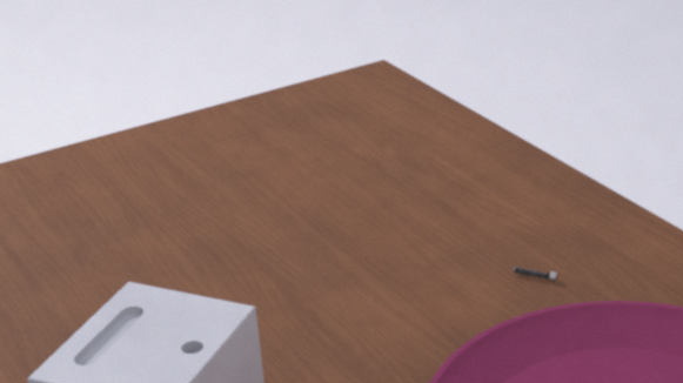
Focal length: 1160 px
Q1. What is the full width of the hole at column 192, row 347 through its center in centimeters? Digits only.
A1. 1

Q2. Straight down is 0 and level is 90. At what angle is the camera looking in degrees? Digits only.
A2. 62

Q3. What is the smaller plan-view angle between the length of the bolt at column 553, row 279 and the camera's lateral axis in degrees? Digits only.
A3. 24

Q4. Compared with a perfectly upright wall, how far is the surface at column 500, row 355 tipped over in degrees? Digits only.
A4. 62

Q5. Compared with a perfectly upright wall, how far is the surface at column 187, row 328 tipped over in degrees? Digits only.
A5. 90

